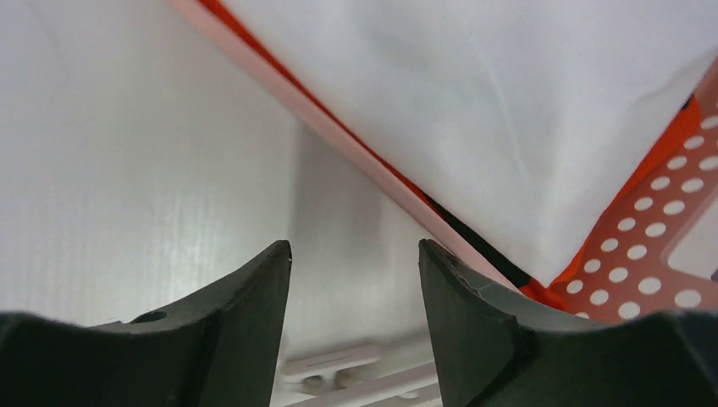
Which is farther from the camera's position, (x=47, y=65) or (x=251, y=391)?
(x=47, y=65)

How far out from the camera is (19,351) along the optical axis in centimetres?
3.5

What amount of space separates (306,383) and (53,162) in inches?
6.58

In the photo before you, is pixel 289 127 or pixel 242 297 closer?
pixel 242 297

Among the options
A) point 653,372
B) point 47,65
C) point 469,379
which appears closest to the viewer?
point 653,372

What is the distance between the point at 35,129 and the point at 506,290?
0.683 feet

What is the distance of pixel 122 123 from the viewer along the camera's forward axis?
0.17 meters

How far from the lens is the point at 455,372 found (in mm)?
96

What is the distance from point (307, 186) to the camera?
18.9 cm

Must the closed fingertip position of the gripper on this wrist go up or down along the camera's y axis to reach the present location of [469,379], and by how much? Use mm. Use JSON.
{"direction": "down", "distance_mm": 23}

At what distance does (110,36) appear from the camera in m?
0.17

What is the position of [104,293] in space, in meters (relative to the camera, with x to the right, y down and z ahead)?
(-0.125, 0.044, 0.179)

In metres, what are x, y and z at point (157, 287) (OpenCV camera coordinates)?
(-0.100, 0.042, 0.183)

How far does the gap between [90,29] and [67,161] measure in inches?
2.43

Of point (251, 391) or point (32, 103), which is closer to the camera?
point (251, 391)

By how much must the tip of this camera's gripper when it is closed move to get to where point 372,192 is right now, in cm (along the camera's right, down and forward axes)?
(1.0, -2.4, 4.6)

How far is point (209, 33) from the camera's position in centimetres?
17.4

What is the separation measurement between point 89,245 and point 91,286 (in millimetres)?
20

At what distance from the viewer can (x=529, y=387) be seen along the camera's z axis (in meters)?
0.06

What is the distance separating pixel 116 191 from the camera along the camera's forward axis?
0.575 ft

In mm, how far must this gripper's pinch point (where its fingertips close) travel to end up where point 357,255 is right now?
49

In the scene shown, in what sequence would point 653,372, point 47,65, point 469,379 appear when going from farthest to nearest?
point 47,65 → point 469,379 → point 653,372

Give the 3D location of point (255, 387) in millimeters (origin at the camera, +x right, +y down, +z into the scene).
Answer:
(-27, 49, 98)

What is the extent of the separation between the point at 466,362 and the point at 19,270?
20.5 cm

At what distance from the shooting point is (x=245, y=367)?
90mm

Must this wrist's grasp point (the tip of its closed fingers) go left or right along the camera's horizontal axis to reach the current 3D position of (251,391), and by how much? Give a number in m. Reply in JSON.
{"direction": "left", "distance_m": 0.026}

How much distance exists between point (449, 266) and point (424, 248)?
3.0cm
